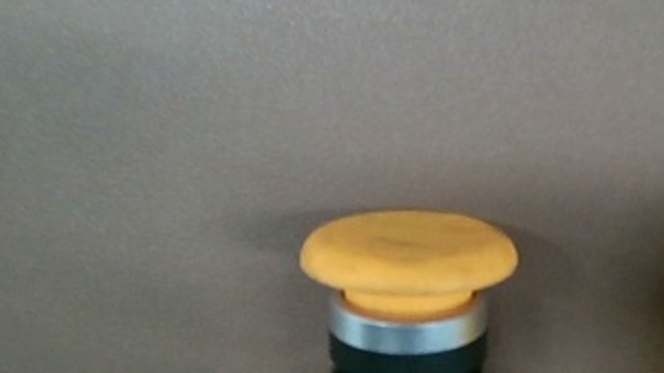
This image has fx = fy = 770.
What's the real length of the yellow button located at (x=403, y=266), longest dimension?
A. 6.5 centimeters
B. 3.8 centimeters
B
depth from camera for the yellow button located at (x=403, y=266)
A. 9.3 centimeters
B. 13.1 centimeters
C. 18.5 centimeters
B
